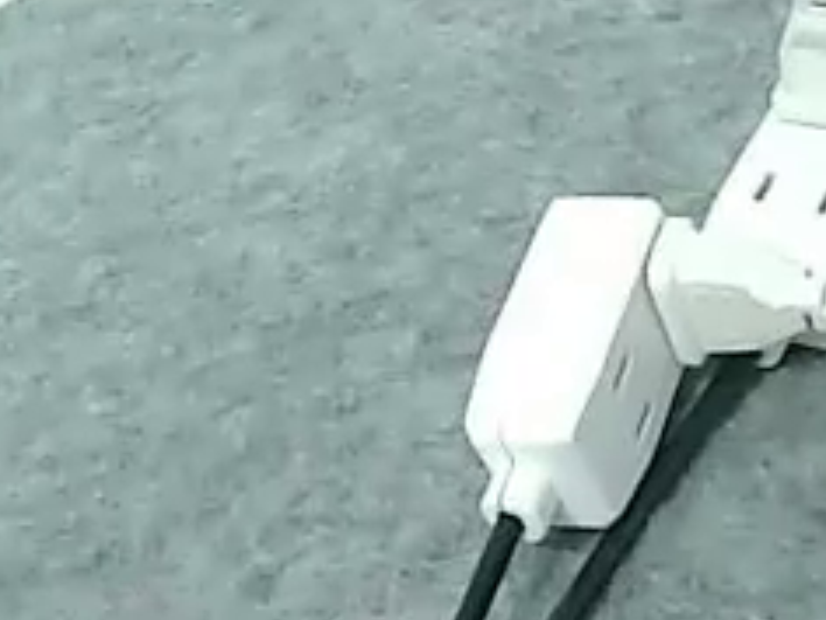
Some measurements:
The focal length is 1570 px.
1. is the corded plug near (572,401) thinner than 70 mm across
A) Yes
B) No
A) Yes
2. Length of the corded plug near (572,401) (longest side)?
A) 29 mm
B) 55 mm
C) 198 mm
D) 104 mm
B) 55 mm
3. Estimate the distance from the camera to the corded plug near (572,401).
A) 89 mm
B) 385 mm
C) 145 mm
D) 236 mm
D) 236 mm
